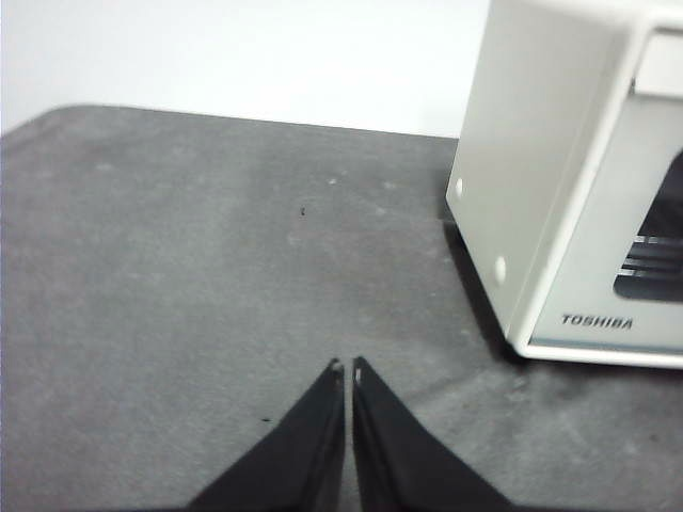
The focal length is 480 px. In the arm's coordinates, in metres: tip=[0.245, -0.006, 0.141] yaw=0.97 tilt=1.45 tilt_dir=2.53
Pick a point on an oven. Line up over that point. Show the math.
Oven: at (576, 181)
Spot straight below the gripper: below the picture
Offset right in the picture ≈ 0.101 m
Offset up in the picture ≈ 0.118 m
Picture right, in the arm's axes = (cos(yaw), sin(yaw)) = (cos(0.97), sin(0.97)) = (0.565, 0.825)
Picture up, in the arm's axes = (-sin(yaw), cos(yaw)) = (-0.825, 0.565)
Move = offset right × picture right + offset up × picture up = 0.101 × (0.565, 0.825) + 0.118 × (-0.825, 0.565) = (-0.040, 0.150) m
Target = tip + move = (0.245, -0.006) + (-0.040, 0.150) = (0.205, 0.144) m
Length of the move = √((-0.040)² + 0.150²) = 0.155 m
Lined up already (within 0.02 m)? 0.155 ≥ 0.02, so no
